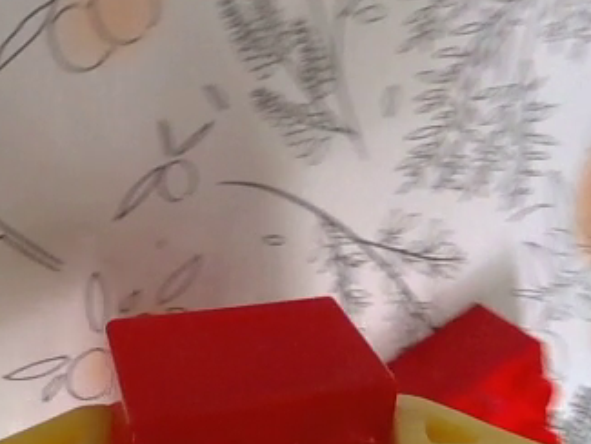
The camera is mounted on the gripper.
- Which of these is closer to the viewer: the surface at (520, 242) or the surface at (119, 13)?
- The surface at (119, 13).
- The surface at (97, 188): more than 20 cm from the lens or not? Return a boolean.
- False
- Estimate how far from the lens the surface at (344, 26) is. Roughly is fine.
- 12 cm.
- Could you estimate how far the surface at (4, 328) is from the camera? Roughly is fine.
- 11 cm.
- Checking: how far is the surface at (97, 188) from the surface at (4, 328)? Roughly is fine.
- 3 cm.
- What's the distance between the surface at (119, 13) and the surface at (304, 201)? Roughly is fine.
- 5 cm.
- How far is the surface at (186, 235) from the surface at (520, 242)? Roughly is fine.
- 9 cm.
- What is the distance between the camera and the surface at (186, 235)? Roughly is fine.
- 12 cm.
